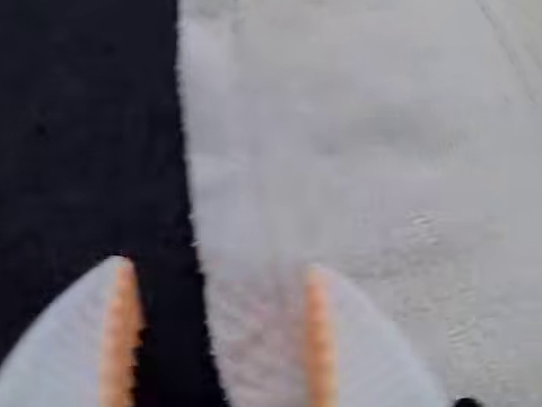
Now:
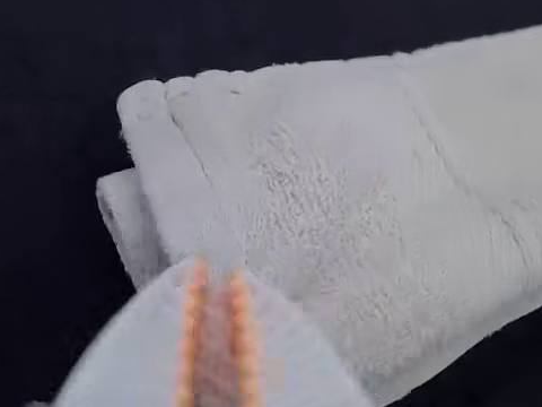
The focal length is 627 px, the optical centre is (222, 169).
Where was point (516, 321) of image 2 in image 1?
out of view
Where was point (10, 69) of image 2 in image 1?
out of view
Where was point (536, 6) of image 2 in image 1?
out of view
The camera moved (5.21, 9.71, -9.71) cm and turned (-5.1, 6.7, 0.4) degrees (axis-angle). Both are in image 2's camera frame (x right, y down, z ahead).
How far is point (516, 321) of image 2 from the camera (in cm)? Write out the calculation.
In image 1: out of view, so can't triangulate
Depth by eye ≈ 17.2 cm
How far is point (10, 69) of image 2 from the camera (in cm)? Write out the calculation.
In image 1: out of view, so can't triangulate
Depth by eye ≈ 18.9 cm
